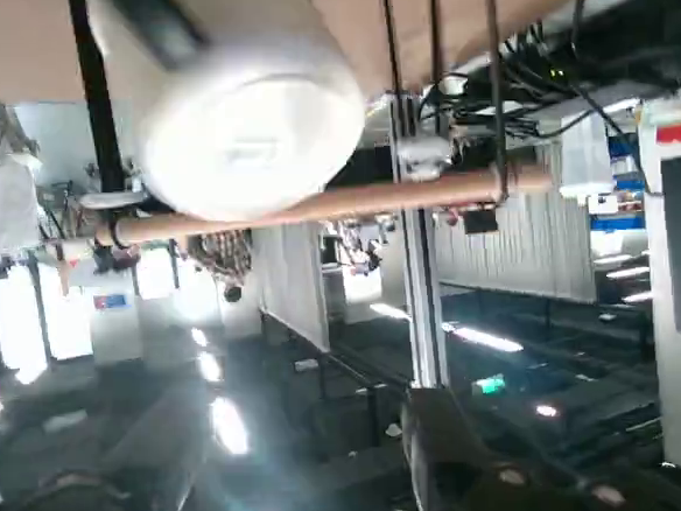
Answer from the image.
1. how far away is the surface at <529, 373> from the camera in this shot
It's roughly 543.6 cm from the lens.
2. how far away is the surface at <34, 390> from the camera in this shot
It's roughly 612.4 cm from the lens.
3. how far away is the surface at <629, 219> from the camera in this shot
It's roughly 596.3 cm from the lens.
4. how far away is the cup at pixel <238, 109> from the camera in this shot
It's roughly 15.2 cm from the lens.
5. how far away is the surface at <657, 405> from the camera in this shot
It's roughly 435.4 cm from the lens.
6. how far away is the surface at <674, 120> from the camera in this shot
It's roughly 70.5 cm from the lens.
